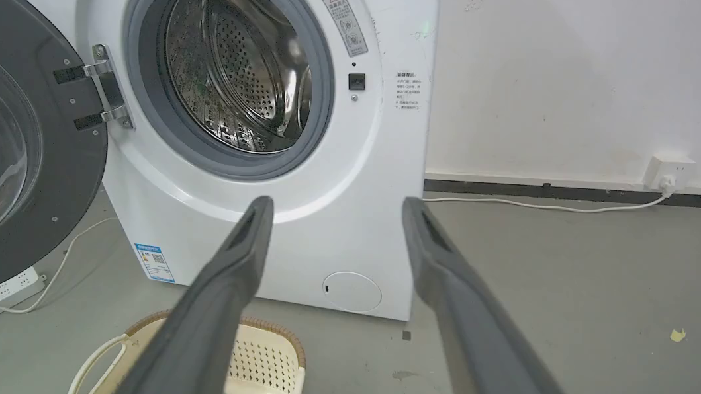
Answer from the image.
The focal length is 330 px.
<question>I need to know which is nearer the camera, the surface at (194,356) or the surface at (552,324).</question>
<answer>The surface at (194,356)</answer>
